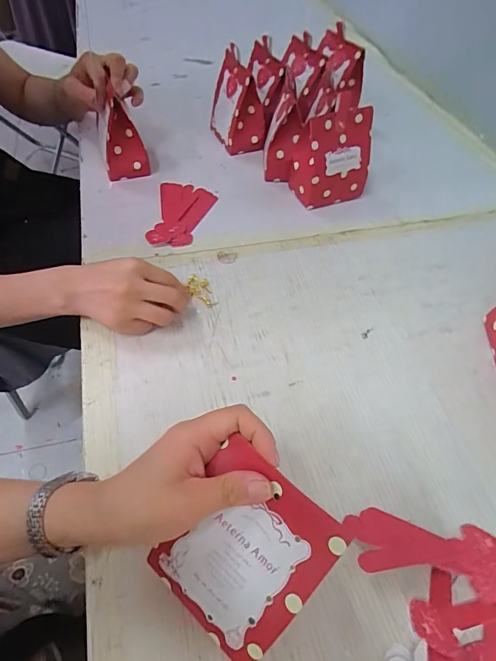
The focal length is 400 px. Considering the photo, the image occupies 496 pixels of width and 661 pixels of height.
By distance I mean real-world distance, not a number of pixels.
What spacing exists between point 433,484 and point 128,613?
10.78 inches

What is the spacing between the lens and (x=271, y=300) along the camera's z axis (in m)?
0.475

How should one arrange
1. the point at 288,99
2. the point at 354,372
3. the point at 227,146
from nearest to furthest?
the point at 354,372, the point at 288,99, the point at 227,146

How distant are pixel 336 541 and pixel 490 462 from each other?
230mm

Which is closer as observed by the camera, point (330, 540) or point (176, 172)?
point (330, 540)

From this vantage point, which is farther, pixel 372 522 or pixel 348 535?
pixel 372 522

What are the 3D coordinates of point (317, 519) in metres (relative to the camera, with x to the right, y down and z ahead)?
(0.041, 0.112, 0.234)

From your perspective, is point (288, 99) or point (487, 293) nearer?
point (487, 293)

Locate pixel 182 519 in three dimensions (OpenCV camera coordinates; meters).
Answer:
(-0.039, 0.113, 0.235)

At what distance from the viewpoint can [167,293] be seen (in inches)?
16.31

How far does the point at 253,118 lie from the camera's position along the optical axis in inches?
25.28

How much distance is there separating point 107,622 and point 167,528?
11.6cm

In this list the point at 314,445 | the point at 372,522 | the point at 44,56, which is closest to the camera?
the point at 372,522

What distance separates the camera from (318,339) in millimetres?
447

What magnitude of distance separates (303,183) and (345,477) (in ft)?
1.331

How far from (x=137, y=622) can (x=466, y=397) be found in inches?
14.13

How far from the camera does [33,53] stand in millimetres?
1561

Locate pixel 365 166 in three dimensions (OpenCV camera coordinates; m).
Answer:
(0.166, -0.232, 0.578)

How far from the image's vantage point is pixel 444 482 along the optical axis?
0.361 metres

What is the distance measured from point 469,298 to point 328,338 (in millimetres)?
191

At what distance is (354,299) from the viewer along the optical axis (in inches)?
19.10

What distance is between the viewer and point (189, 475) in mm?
248

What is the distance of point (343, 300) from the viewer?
19.02 inches
